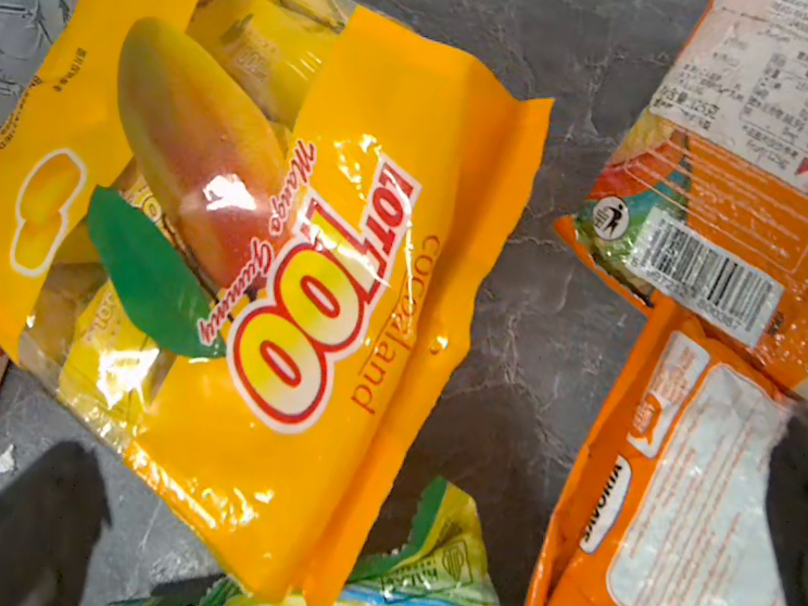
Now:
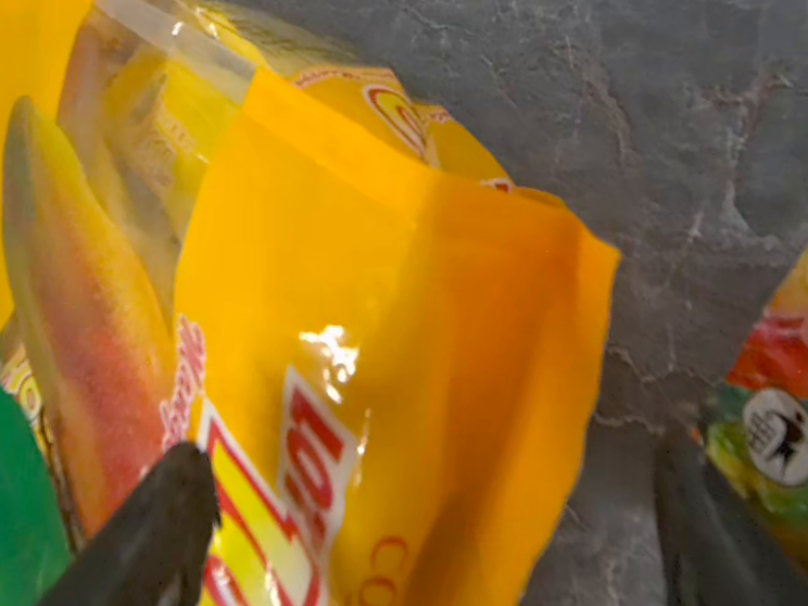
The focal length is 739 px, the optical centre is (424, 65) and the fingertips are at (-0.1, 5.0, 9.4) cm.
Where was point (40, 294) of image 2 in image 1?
[162, 142]
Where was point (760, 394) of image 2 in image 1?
[602, 201]
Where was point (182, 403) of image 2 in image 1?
[288, 194]
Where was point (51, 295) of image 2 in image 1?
[177, 141]
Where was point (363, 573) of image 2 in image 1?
[417, 252]
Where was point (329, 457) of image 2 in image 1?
[404, 195]
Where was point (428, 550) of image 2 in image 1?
[449, 247]
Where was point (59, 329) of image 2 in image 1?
[183, 162]
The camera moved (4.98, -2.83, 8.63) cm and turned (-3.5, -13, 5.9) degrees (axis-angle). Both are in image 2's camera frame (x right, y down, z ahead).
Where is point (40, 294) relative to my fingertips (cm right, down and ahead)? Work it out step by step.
Match in image 1: (162, 142)
Lens distortion: small
Corrected for the turn = (162, 142) rotated by (3.5, 13, -5.9) degrees = (347, 110)
Disparity in x = 347 - 40 = 307 px
Pixels from centre = 347 - 424 = -77 px
Depth = (focal length * move right - pixels from centre * move ahead) / disparity = (739 * 4.98 - (-77) * 8.63) / 307 = (3680.22 - (-664.51)) / 307 = 4344.73 / 307 = 14.2 cm
Right of the camera ~ -7.5 cm
Down from the camera ~ 4.1 cm
Offset = (right, down, depth) - fingertips = (-7.5, 4.1, 14.2) - (-0.1, 5.0, 9.4) = (-7.4, -0.9, 4.8) cm
Would the fingertips close on that exact spot? no
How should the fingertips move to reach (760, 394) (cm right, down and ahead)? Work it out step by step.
Match in image 1: (602, 201)
Lens distortion: small
Corrected for the turn = (602, 201) rotated by (3.5, 13, -5.9) degrees = (803, 135)
Disparity in y = 135 - 394 = -259 px
Pixels from centre = 135 - 65 = 70 px
Depth = (focal length * move down - pixels from centre * move ahead) / disparity = (739 * (-2.83) - 70 * 8.63) / (-259) = (-2091.37 - 604.1) / (-259) = -2695.47 / (-259) = 10.4 cm
Right of the camera ~ 4.7 cm
Down from the camera ~ 4.4 cm
Offset = (right, down, depth) - fingertips = (4.7, 4.4, 10.4) - (-0.1, 5.0, 9.4) = (4.8, -0.6, 1.0) cm
Would the fingertips close on that exact spot? maybe
